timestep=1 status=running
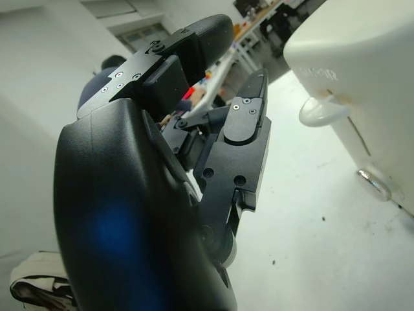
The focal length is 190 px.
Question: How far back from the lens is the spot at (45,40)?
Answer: 2.268 m.

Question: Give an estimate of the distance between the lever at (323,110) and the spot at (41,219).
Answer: 2.175 m.

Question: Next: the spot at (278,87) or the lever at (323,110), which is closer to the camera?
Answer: The lever at (323,110).

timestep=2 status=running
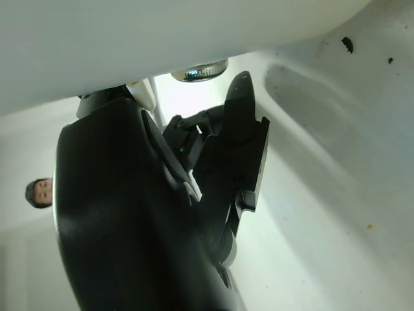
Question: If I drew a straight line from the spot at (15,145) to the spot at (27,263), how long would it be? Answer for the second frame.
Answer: 1.506 m.

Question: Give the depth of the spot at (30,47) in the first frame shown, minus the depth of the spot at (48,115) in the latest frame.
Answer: -0.516 m.

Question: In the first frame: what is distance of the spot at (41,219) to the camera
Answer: 1.627 m.

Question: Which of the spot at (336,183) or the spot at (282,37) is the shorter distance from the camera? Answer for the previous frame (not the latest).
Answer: The spot at (336,183).

